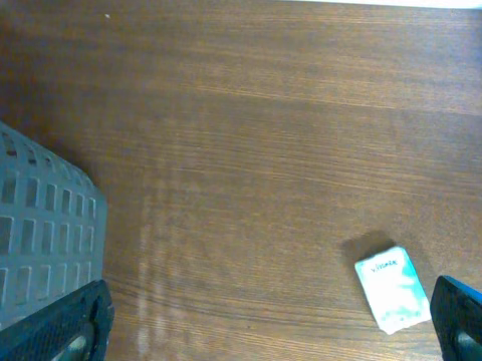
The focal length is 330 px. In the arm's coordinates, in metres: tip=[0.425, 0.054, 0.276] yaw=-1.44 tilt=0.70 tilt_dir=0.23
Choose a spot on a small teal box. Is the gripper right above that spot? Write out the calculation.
Small teal box: at (392, 291)
Where the gripper would land: (294, 270)
Error right in the picture ≈ 0.100 m
Error up in the picture ≈ -0.019 m
Picture right, in the arm's axes = (cos(yaw), sin(yaw)) = (cos(-1.44), sin(-1.44)) = (0.130, -0.991)
Picture up, in the arm's axes = (-sin(yaw), cos(yaw)) = (0.991, 0.130)
Move = error right · picture right + error up · picture up = 0.100 · (0.130, -0.991) + (-0.019) · (0.991, 0.130) = (-0.006, -0.102) m
New position = tip + move = (0.425, 0.054) + (-0.006, -0.102) = (0.419, -0.048) m
Length of the move = √((-0.006)² + (-0.102)²) = 0.102 m
Lined up (within 0.02 m)? 0.102 ≥ 0.02, so no
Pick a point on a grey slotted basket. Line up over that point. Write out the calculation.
Grey slotted basket: at (12, 241)
Where the gripper would land: (294, 270)
Error right in the picture ≈ -0.206 m
Error up in the picture ≈ 0.022 m
Picture right, in the arm's axes = (cos(yaw), sin(yaw)) = (cos(-1.44), sin(-1.44)) = (0.130, -0.991)
Picture up, in the arm's axes = (-sin(yaw), cos(yaw)) = (0.991, 0.130)
Move = error right · picture right + error up · picture up = -0.206 · (0.130, -0.991) + 0.022 · (0.991, 0.130) = (-0.005, 0.207) m
New position = tip + move = (0.425, 0.054) + (-0.005, 0.207) = (0.420, 0.261) m
Length of the move = √((-0.005)² + 0.207²) = 0.207 m
Already lined up (within 0.02 m)? 0.207 ≥ 0.02, so no
